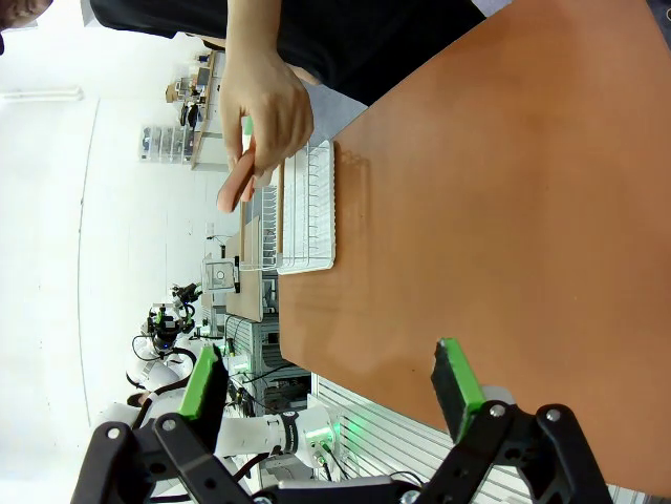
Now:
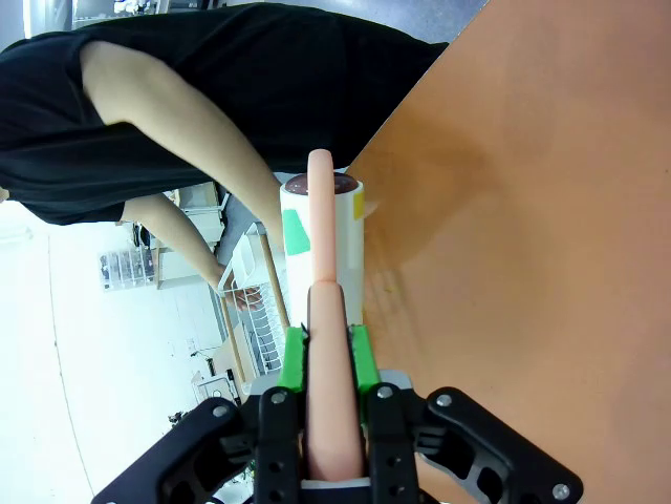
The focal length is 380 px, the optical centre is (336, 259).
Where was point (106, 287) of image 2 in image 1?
[143, 157]
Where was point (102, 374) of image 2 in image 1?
[119, 237]
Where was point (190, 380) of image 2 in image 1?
[201, 260]
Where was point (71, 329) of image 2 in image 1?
[100, 190]
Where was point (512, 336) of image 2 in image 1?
[424, 272]
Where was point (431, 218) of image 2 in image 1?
[400, 171]
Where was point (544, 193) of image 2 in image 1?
[469, 178]
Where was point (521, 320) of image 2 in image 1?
[432, 262]
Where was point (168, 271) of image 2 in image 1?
[206, 155]
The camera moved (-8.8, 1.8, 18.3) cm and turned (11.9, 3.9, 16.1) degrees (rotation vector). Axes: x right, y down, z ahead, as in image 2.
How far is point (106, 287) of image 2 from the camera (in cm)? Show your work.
Match in image 1: (143, 157)
Lens distortion: too large to triangulate
Depth ≈ 456.4 cm
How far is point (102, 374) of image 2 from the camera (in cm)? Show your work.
Match in image 1: (119, 237)
Lens distortion: too large to triangulate
Depth ≈ 434.0 cm
